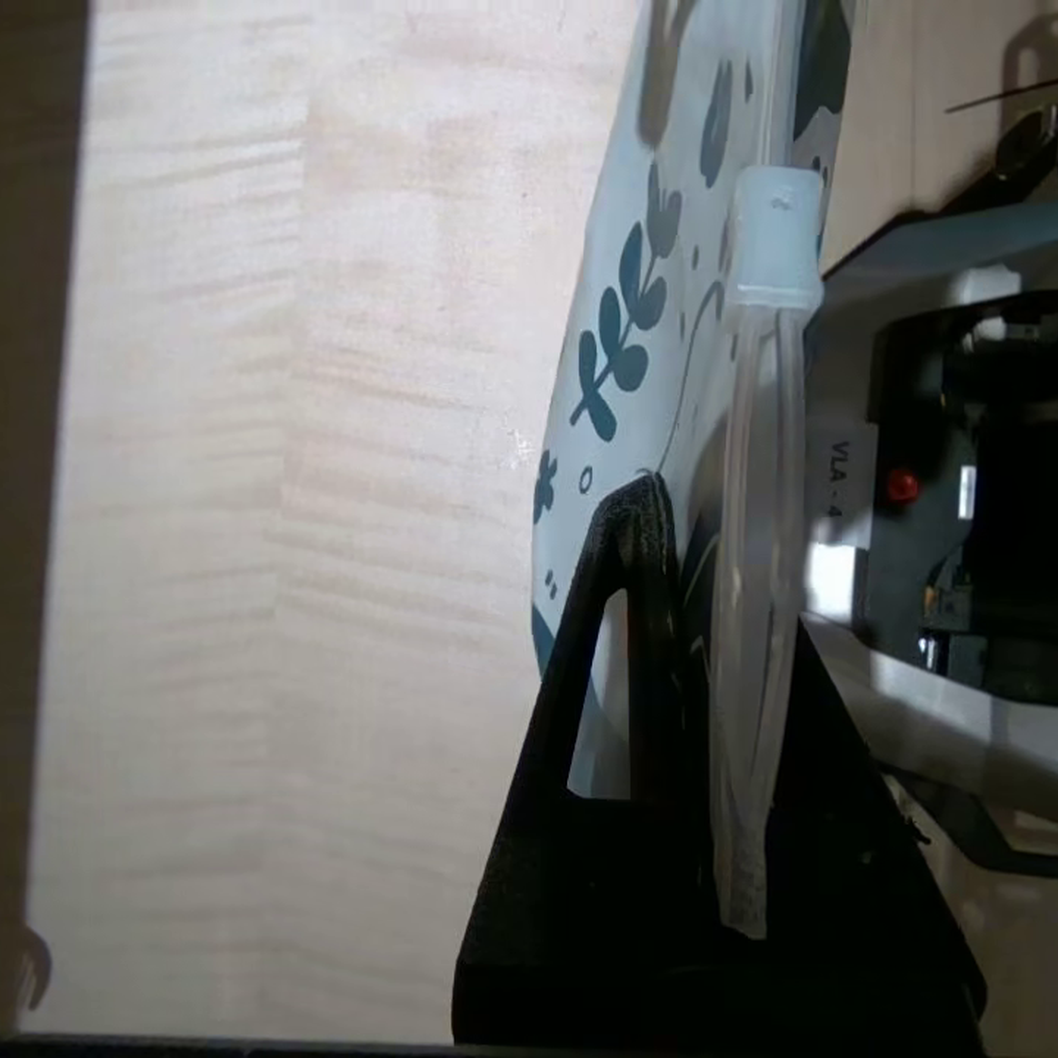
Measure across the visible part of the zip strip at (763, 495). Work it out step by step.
Actual span ≈ 5.8 cm
Edges: (740, 931), (781, 167)
Span in the image = √((781 - 740)² + (931 - 167)²) = 765 px
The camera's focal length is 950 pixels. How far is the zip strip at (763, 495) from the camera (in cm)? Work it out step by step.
Depth = focal length · actual span / span in the image = 950 · 5.8 / 765 = 7.2 cm
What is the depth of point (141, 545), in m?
0.305
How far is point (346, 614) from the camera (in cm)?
29.4
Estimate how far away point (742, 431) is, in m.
0.078
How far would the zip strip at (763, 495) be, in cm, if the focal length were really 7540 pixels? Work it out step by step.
Depth = focal length · actual span / span in the image = 7540 · 5.8 / 765 = 57.2 cm
